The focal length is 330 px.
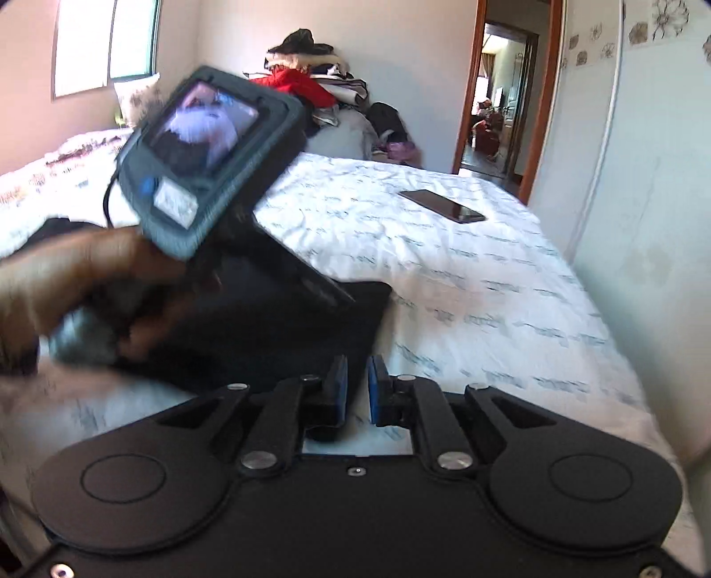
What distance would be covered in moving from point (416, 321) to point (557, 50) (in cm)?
171.5

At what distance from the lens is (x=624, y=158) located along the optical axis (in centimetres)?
57.3

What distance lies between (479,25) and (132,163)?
287.4 cm

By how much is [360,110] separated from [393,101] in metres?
0.310

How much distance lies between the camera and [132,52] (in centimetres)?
181.0

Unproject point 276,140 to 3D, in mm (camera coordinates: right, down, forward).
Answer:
(-35, -63, 129)

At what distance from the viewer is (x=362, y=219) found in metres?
0.470

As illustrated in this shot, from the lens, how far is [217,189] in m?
0.127

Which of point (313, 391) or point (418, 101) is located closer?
point (313, 391)

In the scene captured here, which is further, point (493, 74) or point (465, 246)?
point (493, 74)

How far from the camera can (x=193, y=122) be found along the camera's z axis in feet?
0.439

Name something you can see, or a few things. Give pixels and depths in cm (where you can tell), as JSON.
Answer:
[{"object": "dark phone", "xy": [442, 206], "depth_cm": 55.4}, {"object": "pants", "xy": [275, 330], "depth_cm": 24.4}, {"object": "pale wall", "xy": [644, 222]}]

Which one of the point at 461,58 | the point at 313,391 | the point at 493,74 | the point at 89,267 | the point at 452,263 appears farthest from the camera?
the point at 493,74

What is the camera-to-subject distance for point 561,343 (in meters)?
0.262

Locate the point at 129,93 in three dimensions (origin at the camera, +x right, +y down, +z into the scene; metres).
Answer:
(-1.825, -1.558, 1.818)

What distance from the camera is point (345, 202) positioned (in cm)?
52.6

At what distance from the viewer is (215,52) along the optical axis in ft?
7.907

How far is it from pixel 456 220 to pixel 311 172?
0.350 metres
